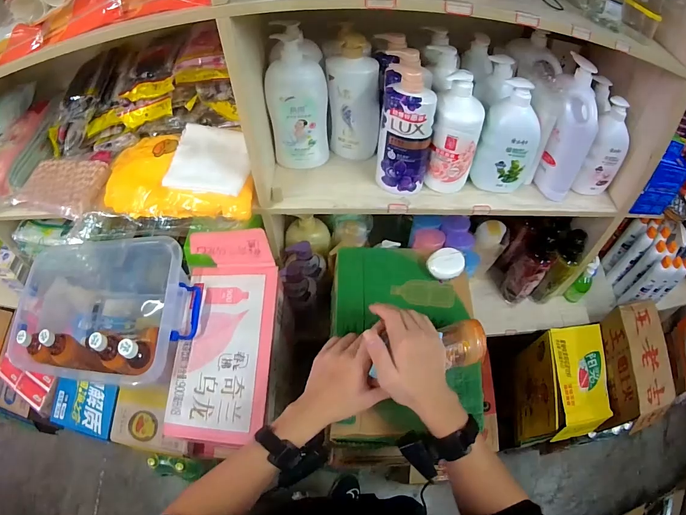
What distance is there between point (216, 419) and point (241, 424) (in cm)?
4.3

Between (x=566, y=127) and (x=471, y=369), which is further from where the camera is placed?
(x=566, y=127)

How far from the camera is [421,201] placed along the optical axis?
67.9 cm

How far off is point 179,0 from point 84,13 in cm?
15.3

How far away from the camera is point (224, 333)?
1.930ft

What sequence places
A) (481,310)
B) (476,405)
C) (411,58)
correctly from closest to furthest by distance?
1. (476,405)
2. (411,58)
3. (481,310)

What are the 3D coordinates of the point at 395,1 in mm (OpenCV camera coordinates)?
(77, -288, 355)

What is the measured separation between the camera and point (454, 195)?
0.69 metres

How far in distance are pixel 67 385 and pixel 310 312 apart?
62.0cm

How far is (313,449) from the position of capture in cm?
44.2

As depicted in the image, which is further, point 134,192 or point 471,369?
point 134,192

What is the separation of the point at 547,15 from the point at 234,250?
63.1 cm

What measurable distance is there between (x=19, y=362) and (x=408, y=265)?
1023mm

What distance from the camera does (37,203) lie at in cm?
60.9

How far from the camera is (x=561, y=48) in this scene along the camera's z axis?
0.70 meters

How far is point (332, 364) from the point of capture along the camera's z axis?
1.469 feet

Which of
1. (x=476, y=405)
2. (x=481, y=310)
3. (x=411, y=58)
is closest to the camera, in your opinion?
(x=476, y=405)

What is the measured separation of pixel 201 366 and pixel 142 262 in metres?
0.40

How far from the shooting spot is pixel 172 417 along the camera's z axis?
50.7cm

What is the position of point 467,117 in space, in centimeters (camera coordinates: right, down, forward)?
(21.3, -22.0, 55.8)

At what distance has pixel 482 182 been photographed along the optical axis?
683 mm

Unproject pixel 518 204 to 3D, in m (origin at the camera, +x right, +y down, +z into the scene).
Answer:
(0.357, -0.098, 0.684)

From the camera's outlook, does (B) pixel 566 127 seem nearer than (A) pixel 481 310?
Yes
